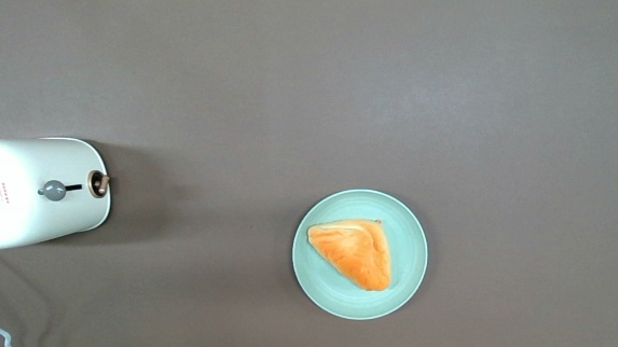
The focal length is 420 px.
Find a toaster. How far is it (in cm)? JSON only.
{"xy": [27, 212], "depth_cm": 47.1}
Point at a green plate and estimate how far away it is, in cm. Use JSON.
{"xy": [404, 282], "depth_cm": 63.3}
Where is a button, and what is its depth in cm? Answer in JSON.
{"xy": [51, 189], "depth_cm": 47.8}
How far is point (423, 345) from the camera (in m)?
0.666
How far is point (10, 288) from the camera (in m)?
0.658
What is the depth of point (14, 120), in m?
0.607
